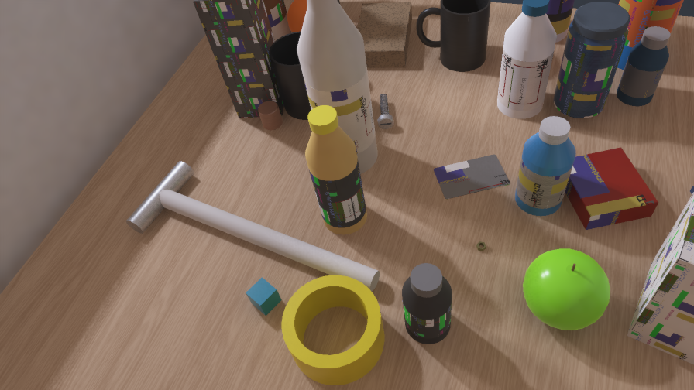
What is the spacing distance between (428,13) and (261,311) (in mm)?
493

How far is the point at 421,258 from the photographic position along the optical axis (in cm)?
63.5

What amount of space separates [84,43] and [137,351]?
444 millimetres

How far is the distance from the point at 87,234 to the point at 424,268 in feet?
1.560

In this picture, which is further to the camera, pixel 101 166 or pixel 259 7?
pixel 101 166

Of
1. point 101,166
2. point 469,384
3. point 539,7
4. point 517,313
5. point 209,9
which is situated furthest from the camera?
point 101,166

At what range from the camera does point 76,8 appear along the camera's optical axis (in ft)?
2.428

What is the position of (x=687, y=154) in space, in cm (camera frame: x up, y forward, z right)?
(5.1, 67.8, 42.9)

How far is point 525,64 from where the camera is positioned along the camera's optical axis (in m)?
0.681

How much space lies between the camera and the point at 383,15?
2.929 feet

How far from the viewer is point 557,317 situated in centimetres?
52.0

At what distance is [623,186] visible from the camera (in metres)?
0.626

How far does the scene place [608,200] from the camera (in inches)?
24.32

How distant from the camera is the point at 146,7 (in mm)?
867

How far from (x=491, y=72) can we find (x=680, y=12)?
531 mm

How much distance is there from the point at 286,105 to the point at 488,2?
1.066ft

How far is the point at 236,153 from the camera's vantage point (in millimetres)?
785

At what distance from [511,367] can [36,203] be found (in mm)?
644

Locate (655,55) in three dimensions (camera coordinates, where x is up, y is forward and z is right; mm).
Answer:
(177, 680, 390)

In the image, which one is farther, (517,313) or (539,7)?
(539,7)

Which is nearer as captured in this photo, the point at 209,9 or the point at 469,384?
the point at 469,384

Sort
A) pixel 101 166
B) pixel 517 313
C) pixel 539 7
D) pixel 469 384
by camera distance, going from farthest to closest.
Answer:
pixel 101 166 > pixel 539 7 > pixel 517 313 > pixel 469 384

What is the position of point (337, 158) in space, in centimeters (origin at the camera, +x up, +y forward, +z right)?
(3.9, 57.0, -1.0)
